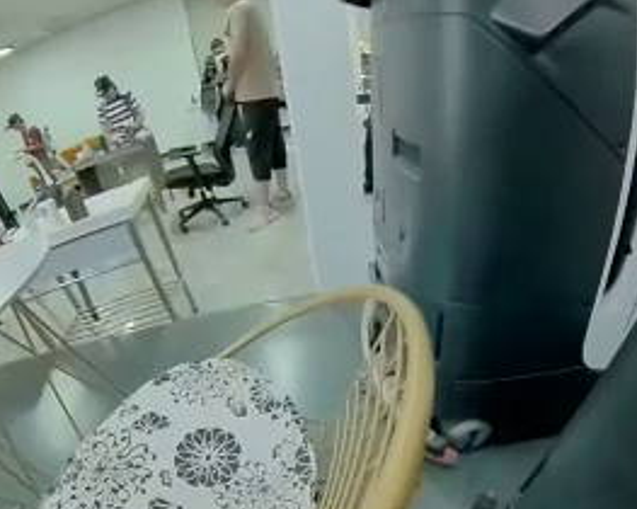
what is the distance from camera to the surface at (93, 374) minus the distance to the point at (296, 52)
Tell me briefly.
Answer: Roughly 0.7 feet.
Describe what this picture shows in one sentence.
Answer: A tilted view of a bright indoor workspace shows a curved rattan chair and a large dark machine in the foreground, with several people, desks and an office chair in the background.
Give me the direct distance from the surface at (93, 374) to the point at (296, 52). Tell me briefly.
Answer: Just about 4.5 feet.
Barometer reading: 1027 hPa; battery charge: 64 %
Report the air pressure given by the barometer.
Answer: The barometer reads 1027 hPa.
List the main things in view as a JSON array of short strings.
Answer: ["people", "black office chair", "desk", "white table with metal legs", "rattan chair", "round surface with black floral pattern", "large dark machine", "white wall"]
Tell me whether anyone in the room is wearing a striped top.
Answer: Yes, a person in the background is wearing a striped top.
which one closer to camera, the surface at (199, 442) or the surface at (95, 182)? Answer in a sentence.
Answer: The surface at (199, 442) is closer.
